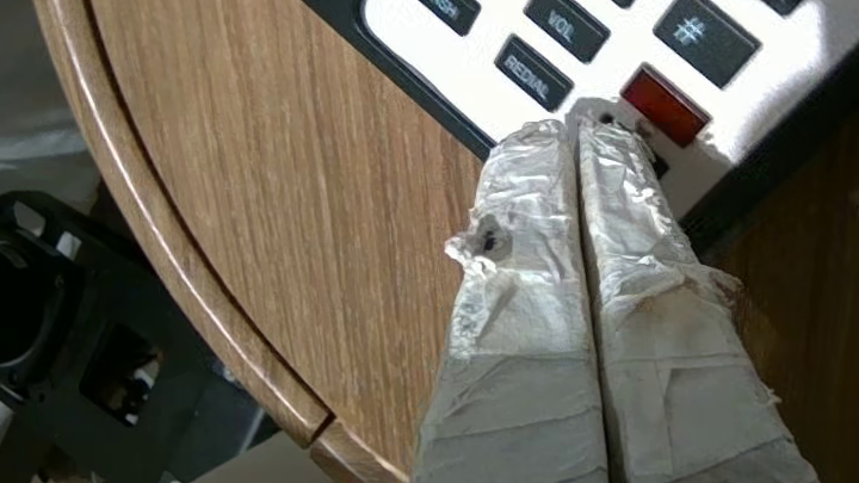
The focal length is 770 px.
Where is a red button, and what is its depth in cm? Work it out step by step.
Position in the image: (665, 105)
Edges: (633, 79), (695, 135)
Size in pixels = sqrt((695 - 633)**2 + (135 - 79)**2) = 84 px
Physical size ~ 1.4 cm
Depth = focal length * physical size / size in pixels = 770 * 1.4 / 84 = 12.8 cm
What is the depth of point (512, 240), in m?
0.102
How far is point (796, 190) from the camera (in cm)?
16.0
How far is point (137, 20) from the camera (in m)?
0.229
